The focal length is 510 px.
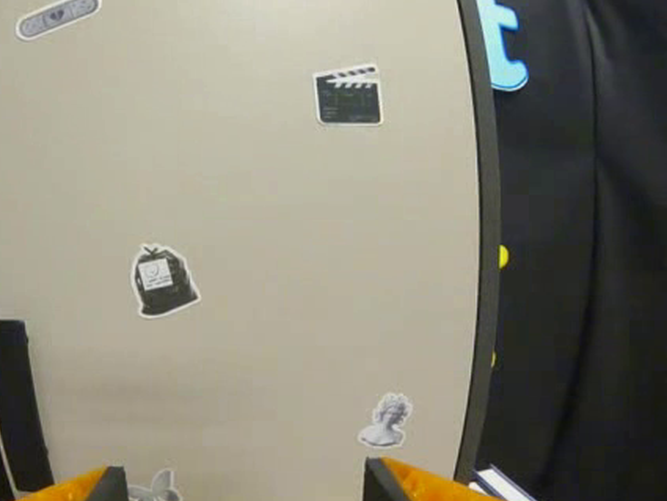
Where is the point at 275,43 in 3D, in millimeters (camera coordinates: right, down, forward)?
(-31, -143, 286)

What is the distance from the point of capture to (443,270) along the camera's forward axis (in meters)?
0.31

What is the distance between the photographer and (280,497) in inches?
12.44

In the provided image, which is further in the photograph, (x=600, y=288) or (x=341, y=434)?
(x=600, y=288)

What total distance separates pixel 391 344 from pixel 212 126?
18.5 cm

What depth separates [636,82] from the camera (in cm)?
81.2

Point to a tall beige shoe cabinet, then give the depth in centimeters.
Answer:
(228, 263), 29.5 centimeters

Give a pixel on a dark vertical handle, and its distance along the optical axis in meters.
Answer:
[13,405], 0.265 meters

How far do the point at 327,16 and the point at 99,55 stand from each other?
14.4cm

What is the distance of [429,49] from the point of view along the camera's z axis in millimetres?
297

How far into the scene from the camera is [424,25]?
0.969 feet

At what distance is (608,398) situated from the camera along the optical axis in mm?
846

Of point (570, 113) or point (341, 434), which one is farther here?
point (570, 113)

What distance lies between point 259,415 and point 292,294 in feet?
0.30

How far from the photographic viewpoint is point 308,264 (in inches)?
11.83

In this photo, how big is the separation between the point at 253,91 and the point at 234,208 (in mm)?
80

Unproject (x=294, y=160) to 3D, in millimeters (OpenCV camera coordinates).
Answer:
(-22, -59, 294)

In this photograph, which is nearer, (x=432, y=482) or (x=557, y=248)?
(x=432, y=482)

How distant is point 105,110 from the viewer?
277 millimetres
